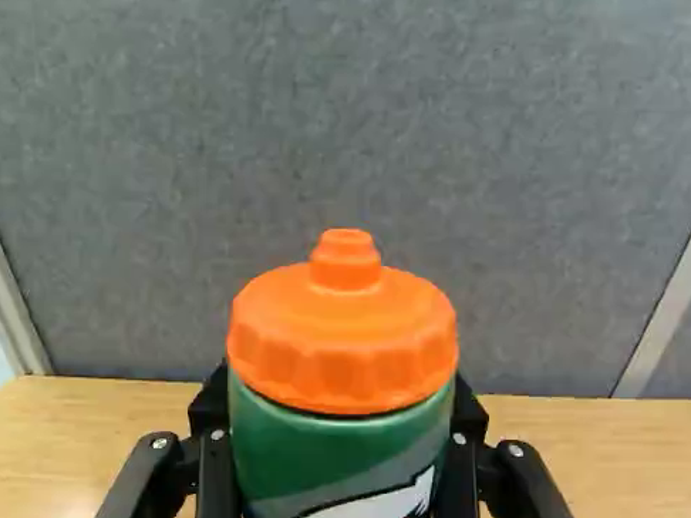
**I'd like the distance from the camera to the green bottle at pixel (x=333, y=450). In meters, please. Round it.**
0.08

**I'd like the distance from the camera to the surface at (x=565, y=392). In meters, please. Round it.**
0.48

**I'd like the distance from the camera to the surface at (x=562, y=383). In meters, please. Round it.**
0.48

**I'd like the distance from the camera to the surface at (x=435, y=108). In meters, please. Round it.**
0.35

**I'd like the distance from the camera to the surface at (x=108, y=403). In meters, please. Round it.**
0.40

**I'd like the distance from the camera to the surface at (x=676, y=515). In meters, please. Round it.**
0.30

